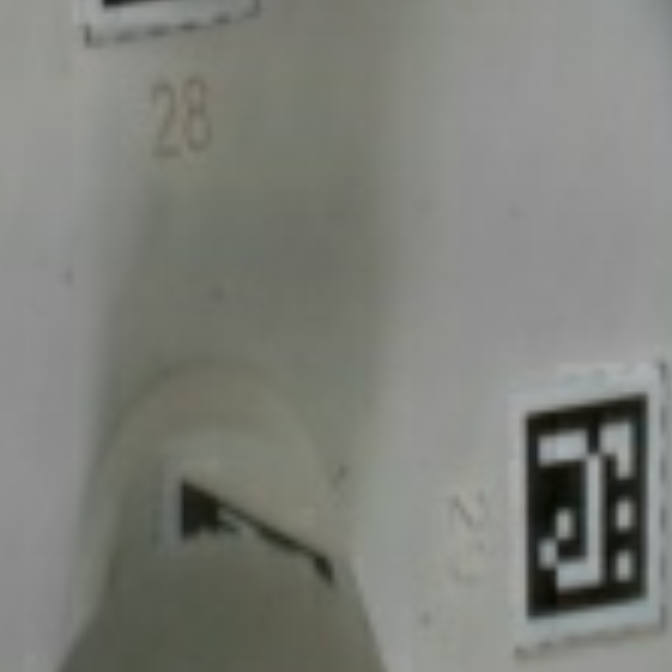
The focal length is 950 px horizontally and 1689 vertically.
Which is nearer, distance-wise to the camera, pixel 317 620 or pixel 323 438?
pixel 317 620

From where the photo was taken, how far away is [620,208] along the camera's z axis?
156 millimetres

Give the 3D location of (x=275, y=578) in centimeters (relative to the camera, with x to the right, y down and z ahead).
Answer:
(-0.6, 1.4, 9.4)

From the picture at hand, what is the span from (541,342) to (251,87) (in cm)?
5.2

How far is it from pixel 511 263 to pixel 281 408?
0.039 meters

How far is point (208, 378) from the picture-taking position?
5.86 inches

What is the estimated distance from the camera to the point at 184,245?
0.482 ft

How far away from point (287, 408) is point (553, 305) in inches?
1.72

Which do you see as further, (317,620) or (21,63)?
(21,63)

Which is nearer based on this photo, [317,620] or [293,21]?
[317,620]

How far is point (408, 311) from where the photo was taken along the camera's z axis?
15.3 cm

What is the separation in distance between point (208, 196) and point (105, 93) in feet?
0.057

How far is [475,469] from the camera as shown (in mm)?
157

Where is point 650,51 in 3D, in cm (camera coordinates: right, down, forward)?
(4.8, -2.4, 15.3)

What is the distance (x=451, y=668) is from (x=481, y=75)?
0.055 metres

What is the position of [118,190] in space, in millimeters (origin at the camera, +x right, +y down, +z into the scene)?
(-33, -12, 145)

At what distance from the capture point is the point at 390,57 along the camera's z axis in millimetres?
149

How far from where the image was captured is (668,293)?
158 mm

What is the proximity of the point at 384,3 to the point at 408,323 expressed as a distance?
0.028 metres

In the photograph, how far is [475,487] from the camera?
158mm

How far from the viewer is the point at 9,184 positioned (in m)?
0.142
